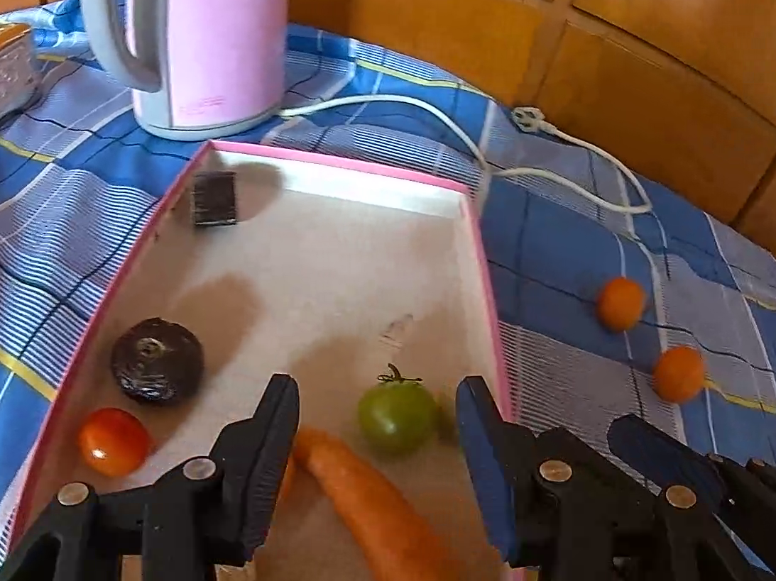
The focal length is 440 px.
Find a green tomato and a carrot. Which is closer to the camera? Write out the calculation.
Green tomato: at (397, 416), depth ≈ 17.0 cm
Carrot: at (380, 523), depth ≈ 14.0 cm
Depths: 14.0 < 17.0
Answer: carrot
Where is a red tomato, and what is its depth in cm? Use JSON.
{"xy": [113, 442], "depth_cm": 13.8}
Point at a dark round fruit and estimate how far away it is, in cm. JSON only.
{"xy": [157, 358], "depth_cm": 17.0}
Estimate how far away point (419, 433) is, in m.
0.17
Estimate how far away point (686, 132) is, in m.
0.43
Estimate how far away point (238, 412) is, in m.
0.18
